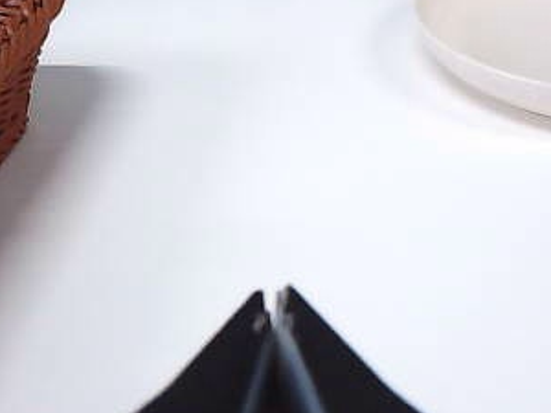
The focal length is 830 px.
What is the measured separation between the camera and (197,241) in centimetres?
32.7

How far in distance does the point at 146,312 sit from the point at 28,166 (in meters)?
0.123

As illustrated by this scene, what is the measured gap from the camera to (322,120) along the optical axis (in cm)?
39.5

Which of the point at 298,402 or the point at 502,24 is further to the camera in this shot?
the point at 502,24

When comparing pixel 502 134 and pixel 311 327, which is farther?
pixel 502 134

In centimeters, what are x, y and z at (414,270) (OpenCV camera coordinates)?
(5.1, 2.3, 30.4)

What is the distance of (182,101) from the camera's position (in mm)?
422

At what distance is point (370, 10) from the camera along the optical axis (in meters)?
0.497

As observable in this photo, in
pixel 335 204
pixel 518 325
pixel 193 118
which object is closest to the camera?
pixel 518 325

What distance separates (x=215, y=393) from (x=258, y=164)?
10.92 inches

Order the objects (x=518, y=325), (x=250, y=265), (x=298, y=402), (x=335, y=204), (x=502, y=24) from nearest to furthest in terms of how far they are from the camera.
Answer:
1. (x=298, y=402)
2. (x=518, y=325)
3. (x=250, y=265)
4. (x=335, y=204)
5. (x=502, y=24)

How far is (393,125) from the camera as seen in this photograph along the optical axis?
387 mm

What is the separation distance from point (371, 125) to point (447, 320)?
131mm

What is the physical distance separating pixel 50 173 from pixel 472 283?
0.637 ft

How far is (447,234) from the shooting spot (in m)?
0.319

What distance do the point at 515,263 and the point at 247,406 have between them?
226 millimetres

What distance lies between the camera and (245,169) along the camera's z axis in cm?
36.6

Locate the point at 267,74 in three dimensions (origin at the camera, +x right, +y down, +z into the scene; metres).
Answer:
(-0.004, -0.071, 0.440)

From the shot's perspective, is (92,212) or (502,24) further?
(502,24)

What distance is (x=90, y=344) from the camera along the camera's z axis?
0.946 feet

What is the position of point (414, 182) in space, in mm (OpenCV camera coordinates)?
(58, -10, 348)

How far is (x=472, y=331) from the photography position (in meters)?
0.278

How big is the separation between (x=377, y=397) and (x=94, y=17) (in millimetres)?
464
